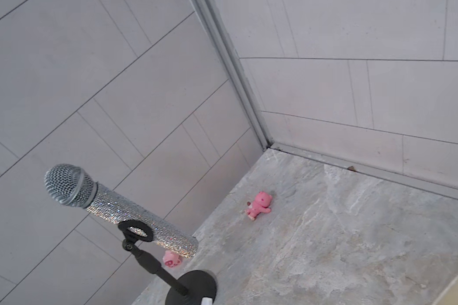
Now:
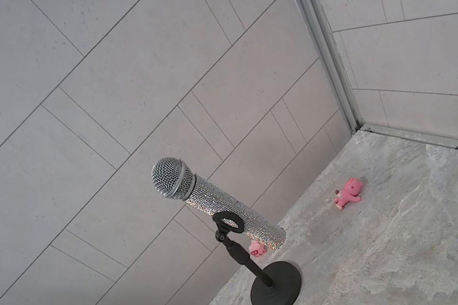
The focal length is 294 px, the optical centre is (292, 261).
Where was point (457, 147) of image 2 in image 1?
[348, 168]
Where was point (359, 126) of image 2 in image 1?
[269, 145]
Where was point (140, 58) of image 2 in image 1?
[30, 59]
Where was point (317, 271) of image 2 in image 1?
[231, 278]
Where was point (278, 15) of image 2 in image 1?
[186, 35]
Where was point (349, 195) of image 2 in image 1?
[259, 207]
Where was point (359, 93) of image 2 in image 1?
[267, 114]
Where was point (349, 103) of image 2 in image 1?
[259, 123]
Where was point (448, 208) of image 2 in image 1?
[342, 218]
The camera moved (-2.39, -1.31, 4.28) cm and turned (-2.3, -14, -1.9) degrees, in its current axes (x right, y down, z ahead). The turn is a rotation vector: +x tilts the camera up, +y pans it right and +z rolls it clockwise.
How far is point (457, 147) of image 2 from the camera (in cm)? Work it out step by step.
In image 1: (348, 168)
Lens distortion: small, but non-square pixels can throw off triangulation
Depth by eye ≈ 54.6 cm
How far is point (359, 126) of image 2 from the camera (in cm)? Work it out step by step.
In image 1: (269, 145)
Lens distortion: small, but non-square pixels can throw off triangulation
Depth by eye ≈ 74.7 cm
